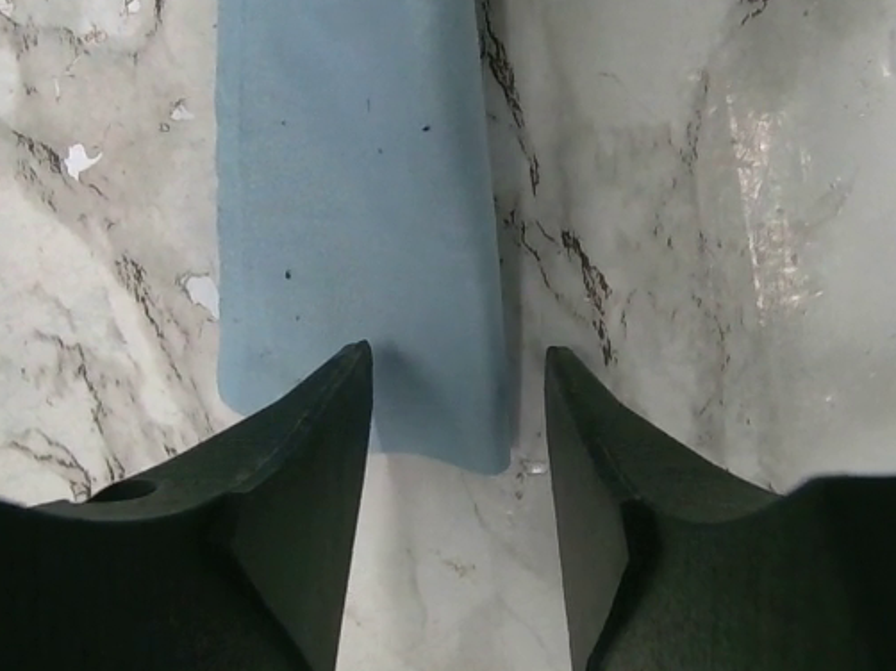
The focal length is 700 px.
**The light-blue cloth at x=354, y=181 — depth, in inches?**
5.6 in.

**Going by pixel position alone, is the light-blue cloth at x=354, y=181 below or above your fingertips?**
Above.

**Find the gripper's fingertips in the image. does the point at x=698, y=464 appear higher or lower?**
Lower.

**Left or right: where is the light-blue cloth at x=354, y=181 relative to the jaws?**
Left.

